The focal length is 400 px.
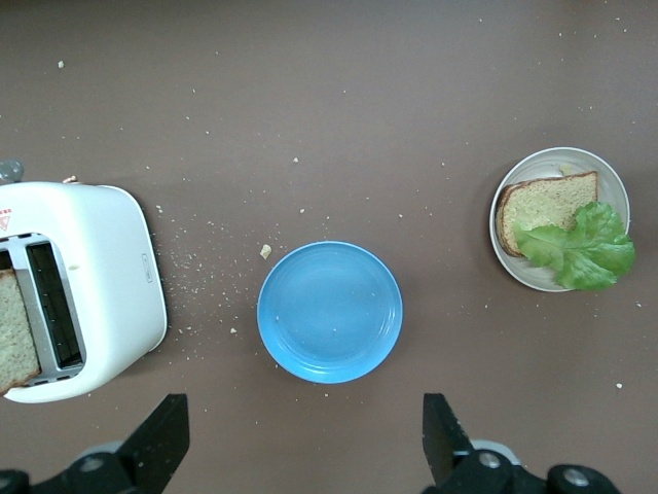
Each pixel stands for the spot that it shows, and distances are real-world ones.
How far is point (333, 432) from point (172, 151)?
1.504ft

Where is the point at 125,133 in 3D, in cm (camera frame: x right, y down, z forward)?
(-27.7, -15.8, 53.0)

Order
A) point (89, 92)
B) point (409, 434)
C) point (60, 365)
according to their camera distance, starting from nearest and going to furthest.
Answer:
point (60, 365)
point (89, 92)
point (409, 434)

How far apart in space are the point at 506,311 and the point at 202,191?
1.518 feet

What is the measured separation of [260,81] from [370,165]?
18.5 centimetres

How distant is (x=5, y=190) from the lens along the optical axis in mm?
378

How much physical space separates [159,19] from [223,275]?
34.8cm

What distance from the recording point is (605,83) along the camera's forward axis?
54.9 centimetres

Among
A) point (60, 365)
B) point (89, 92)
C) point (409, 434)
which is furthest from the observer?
point (409, 434)

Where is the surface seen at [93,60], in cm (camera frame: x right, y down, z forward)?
(-31.5, -25.1, 51.9)

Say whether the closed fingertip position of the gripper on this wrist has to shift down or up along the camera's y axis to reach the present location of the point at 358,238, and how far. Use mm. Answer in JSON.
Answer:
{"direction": "up", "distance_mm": 81}

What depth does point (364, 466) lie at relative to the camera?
1.936 ft

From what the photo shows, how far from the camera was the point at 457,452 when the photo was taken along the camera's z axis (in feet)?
0.37

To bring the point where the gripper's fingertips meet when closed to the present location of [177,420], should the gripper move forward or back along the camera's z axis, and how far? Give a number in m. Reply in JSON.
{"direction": "back", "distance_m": 0.025}

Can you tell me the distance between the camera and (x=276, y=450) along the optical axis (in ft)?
1.91

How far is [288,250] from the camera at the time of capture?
554mm

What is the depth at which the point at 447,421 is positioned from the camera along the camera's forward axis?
0.12m

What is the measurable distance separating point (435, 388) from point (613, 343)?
0.27 metres

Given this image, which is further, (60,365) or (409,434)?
(409,434)

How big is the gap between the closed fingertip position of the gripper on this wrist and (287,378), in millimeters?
429

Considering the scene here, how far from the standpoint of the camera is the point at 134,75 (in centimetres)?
52.3

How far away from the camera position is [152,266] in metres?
0.52

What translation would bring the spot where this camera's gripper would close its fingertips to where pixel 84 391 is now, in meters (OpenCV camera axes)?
(-0.242, 0.080, 0.238)

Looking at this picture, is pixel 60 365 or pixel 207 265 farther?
pixel 207 265

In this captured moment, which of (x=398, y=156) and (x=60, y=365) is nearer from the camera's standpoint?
(x=60, y=365)

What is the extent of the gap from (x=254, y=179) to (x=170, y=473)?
17.64 inches

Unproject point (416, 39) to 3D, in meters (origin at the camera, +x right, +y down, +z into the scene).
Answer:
(0.114, -0.286, 0.534)
